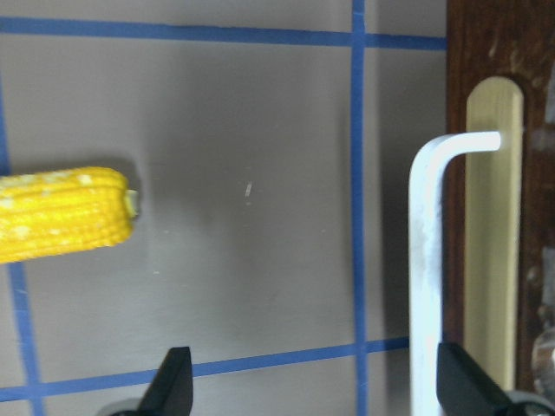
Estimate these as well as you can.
> what's the real distance the spot at pixel (460, 175) to the spot at pixel (228, 354)
A. 20.9 centimetres
B. 14.6 centimetres
A.
> distance from camera to the spot at pixel (170, 125)?
A. 41.6 centimetres
B. 17.6 centimetres
C. 27.0 centimetres
C.
> What distance is the spot at pixel (460, 175) from the camera at?
A. 3.4 centimetres
B. 19.0 centimetres
C. 10.7 centimetres
D. 6.0 centimetres
B.
> Say the depth of the spot at pixel (351, 32).
A. 80.8 centimetres
B. 28.9 centimetres
C. 17.3 centimetres
D. 48.3 centimetres
B.
> Of the spot at pixel (257, 337) and the spot at pixel (493, 100), which sits deeper in the scene?
A. the spot at pixel (257, 337)
B. the spot at pixel (493, 100)
A.
